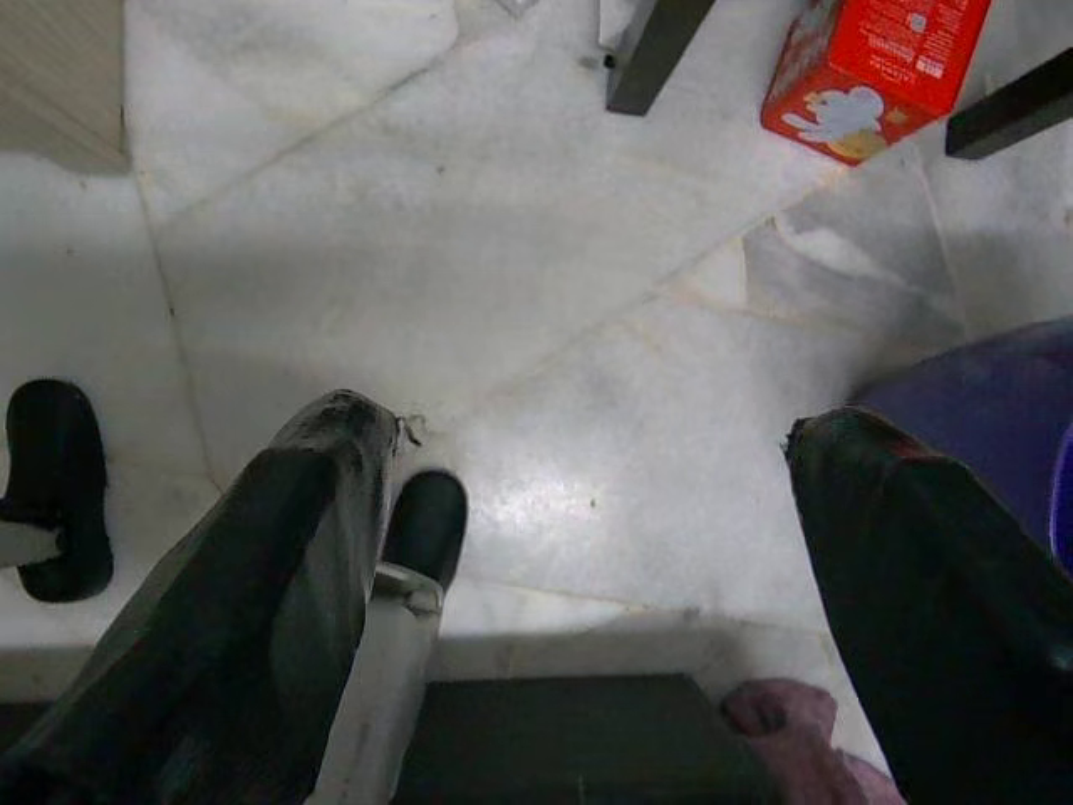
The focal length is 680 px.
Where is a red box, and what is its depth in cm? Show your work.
Pixel: (869, 71)
Endpoints: (790, 35), (956, 95)
Size in pixels = sqrt((956 - 790)^2 + (95 - 35)^2) = 177 px
Physical size ≈ 15.3 cm
Distance from the camera = focal length * physical size / size in pixels = 680 * 15.3 / 177 = 58.8 cm
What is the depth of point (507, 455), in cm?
63.7
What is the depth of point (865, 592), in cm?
7.9
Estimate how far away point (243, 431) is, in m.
0.607
